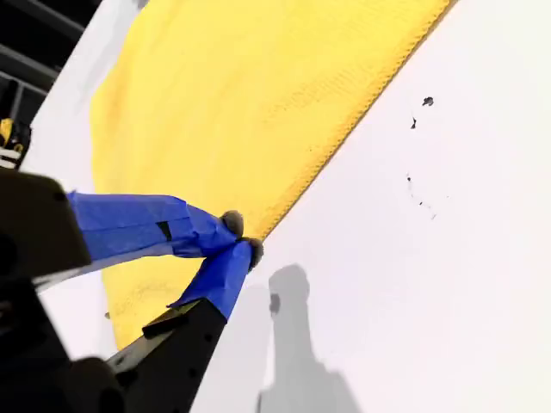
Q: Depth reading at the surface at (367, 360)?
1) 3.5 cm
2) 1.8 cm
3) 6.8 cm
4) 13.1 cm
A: 4)
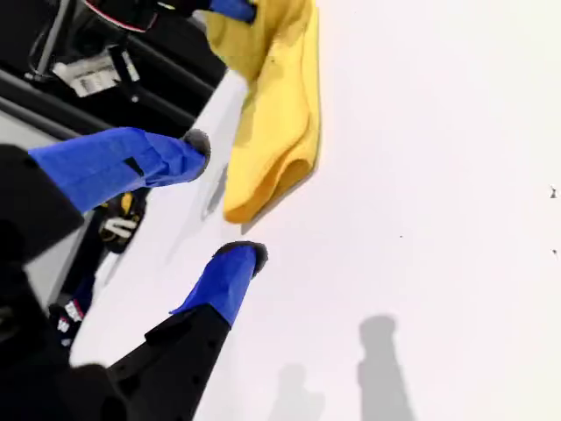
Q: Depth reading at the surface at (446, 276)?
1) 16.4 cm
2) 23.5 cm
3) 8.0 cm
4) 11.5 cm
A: 1)
